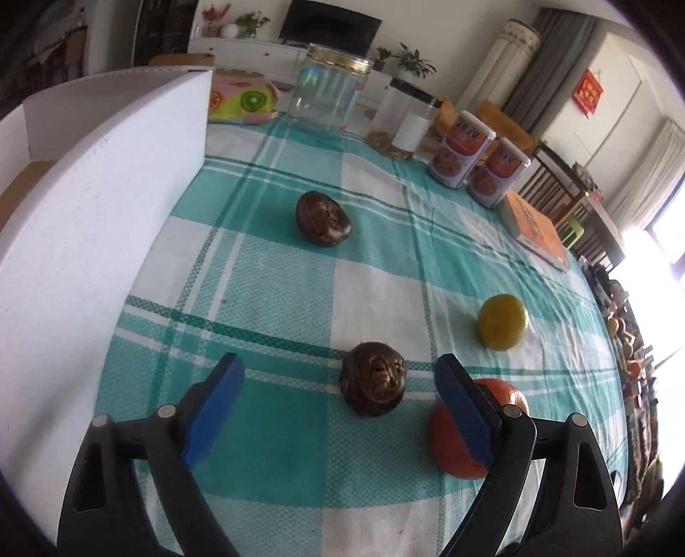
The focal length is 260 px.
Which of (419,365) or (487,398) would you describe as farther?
(419,365)

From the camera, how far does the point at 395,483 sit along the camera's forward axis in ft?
0.41

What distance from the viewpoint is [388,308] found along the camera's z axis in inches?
7.69

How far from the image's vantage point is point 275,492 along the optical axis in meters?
0.10

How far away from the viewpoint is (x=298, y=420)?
131mm

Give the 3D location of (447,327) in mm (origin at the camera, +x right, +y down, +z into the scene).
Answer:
(90, 36, 205)

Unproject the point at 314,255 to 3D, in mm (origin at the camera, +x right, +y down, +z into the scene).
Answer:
(-19, -22, 201)

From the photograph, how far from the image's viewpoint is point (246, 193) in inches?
8.43

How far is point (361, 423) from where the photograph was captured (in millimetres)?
141

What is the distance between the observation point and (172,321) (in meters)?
0.14

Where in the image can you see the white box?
(85,223)

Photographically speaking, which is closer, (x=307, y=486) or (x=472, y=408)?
(x=472, y=408)

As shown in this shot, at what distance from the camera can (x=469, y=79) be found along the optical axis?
1.79 meters

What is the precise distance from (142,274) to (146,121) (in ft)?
0.32

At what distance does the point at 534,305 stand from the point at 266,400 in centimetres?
34.1

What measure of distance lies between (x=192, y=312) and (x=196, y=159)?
145 mm

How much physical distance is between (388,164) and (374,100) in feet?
7.61

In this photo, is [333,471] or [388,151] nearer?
[333,471]
